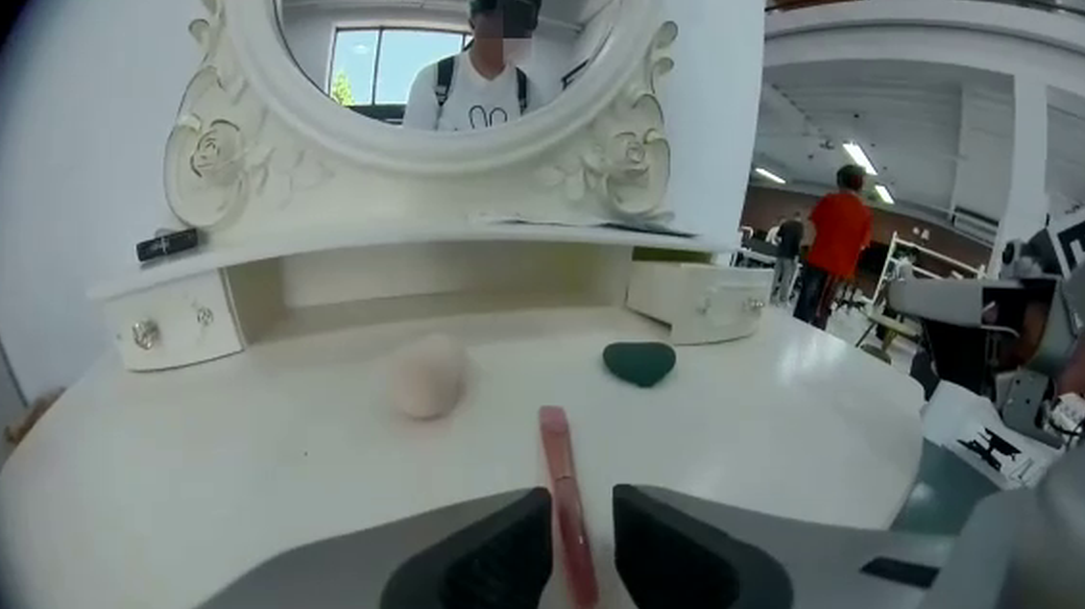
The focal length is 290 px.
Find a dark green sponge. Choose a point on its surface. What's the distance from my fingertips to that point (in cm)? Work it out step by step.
Where the fingertips would meet: pixel (602, 471), depth: about 11.0 cm
Dark green sponge: pixel (642, 362), depth: about 21.7 cm
Ahead = object depth - fingertip depth = 21.7 - 11.0 = 10.7 cm
Right of the fingertips: about 3.7 cm
Down from the fingertips: about -3.5 cm
Straight-line distance = sqrt(ahead^2 + right^2 + down^2) = sqrt(10.7^2 + 3.7^2 + (-3.5)^2) = 11.9 cm
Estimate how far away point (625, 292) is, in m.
0.343
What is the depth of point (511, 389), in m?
0.183
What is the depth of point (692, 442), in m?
0.154
